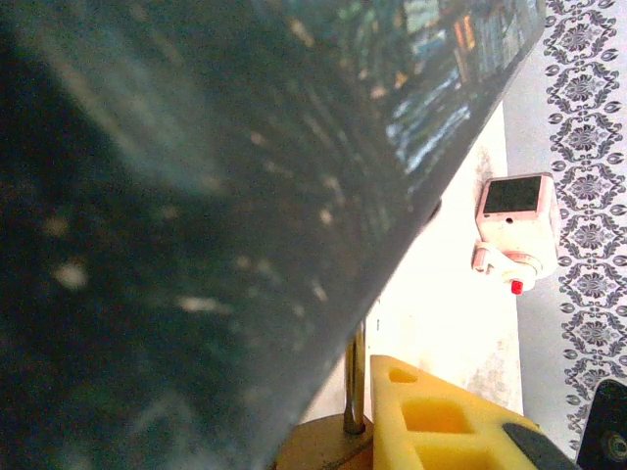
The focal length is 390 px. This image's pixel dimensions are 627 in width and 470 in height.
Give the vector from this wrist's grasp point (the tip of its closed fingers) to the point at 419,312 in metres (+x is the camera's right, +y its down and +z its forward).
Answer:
(0.070, 0.012, 0.147)

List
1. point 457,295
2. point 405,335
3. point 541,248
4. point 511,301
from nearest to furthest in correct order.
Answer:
point 405,335
point 457,295
point 541,248
point 511,301

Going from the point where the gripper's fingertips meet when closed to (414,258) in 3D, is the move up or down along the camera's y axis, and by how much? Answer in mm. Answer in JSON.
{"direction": "up", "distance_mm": 21}

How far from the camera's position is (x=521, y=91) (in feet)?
1.625

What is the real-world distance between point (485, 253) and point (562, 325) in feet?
0.836

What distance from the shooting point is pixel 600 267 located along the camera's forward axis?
0.459m

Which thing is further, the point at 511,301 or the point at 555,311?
the point at 555,311

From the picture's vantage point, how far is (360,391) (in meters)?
0.084

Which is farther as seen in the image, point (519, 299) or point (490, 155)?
point (519, 299)

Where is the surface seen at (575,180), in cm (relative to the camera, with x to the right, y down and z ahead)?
(32.9, -7.1, 46.7)

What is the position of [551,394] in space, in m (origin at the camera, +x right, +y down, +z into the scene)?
(0.321, 0.205, 0.501)

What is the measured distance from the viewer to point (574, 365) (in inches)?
18.98

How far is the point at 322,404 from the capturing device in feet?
0.528

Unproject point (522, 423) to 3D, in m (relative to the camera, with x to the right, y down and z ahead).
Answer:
(0.035, 0.030, 0.063)

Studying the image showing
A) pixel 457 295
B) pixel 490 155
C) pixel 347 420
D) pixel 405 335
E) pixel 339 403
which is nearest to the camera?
pixel 347 420

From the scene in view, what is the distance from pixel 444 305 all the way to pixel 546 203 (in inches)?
5.10

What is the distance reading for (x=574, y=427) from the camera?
1.599 feet

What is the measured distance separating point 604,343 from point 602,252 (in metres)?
0.111

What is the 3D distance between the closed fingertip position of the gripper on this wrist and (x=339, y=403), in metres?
0.087

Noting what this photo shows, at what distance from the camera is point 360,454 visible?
7.7 cm

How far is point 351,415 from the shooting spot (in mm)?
86

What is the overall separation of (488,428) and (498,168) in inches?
15.92

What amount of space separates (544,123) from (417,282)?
37.7 centimetres

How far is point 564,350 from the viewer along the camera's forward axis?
48.8cm

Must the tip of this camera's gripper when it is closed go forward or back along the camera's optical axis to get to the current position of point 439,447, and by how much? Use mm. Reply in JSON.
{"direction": "back", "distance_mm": 36}

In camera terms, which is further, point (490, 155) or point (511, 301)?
point (511, 301)

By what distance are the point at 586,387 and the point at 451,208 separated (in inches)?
14.44
